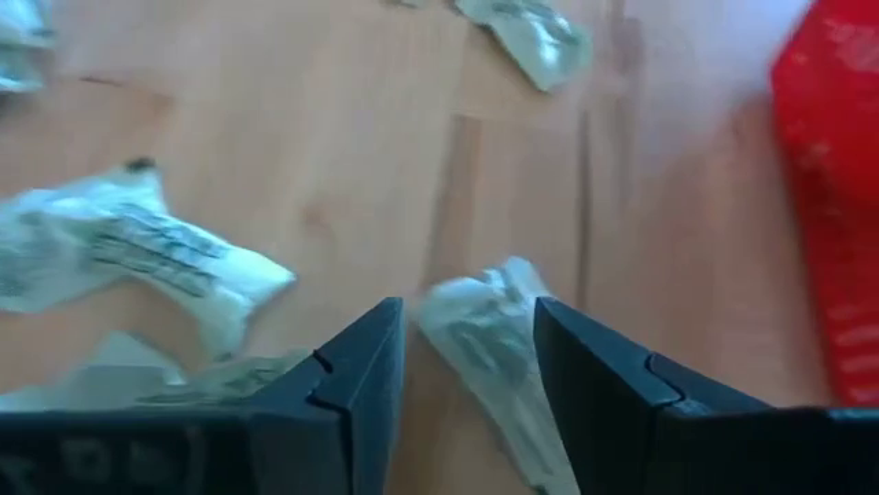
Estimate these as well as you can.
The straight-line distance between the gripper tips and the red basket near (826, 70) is 0.129 m.
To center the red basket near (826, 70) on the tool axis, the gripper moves 0.106 m to the right and 0.058 m up.
